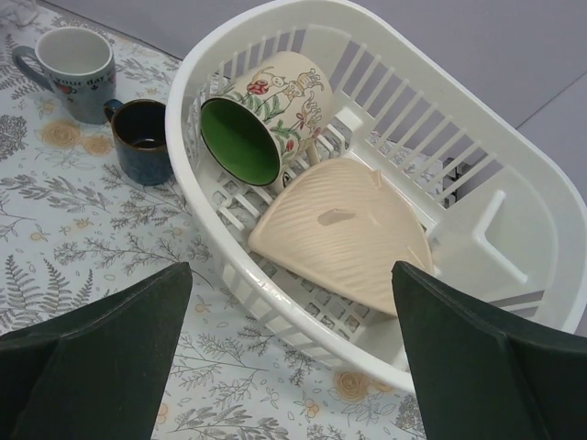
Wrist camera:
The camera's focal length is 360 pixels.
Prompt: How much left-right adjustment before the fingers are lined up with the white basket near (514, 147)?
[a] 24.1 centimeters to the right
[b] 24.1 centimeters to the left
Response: a

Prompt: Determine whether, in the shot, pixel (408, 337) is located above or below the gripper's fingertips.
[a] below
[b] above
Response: a

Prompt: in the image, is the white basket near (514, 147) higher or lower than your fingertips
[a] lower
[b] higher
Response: b

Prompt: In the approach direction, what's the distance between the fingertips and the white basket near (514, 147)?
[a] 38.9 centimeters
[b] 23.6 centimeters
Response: b

